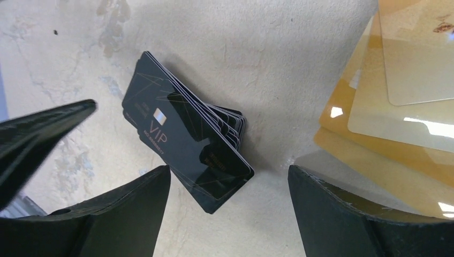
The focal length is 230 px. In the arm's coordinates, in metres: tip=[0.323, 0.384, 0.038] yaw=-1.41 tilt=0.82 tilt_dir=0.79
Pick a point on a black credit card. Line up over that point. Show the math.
Black credit card: pixel (193, 136)
Spot straight below the gripper: (229, 172)
Offset right in the image ≈ -0.029 m
Offset up in the image ≈ 0.021 m
Image right, in the arm's axes = (cos(yaw), sin(yaw)) = (cos(-1.41), sin(-1.41)) = (0.160, -0.987)
Image up, in the arm's axes = (-sin(yaw), cos(yaw)) = (0.987, 0.160)
Move = offset right × image right + offset up × image up = -0.029 × (0.160, -0.987) + 0.021 × (0.987, 0.160) = (0.016, 0.032) m
Target = tip + move = (0.323, 0.384) + (0.016, 0.032) = (0.339, 0.416) m
Length of the move = √(0.016² + 0.032²) = 0.036 m
Already lined up (within 0.02 m)? 0.036 ≥ 0.02, so no
